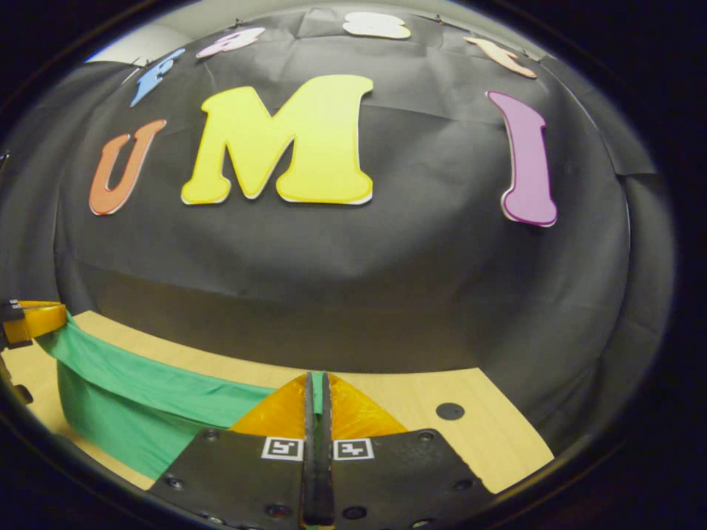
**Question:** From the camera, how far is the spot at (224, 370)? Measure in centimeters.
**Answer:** 37.2 centimeters

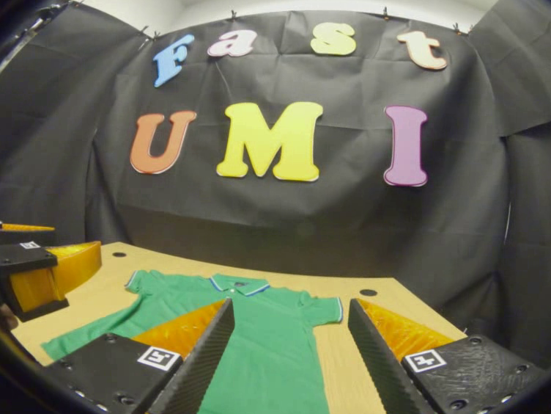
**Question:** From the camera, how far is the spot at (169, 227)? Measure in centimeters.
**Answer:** 82.4 centimeters

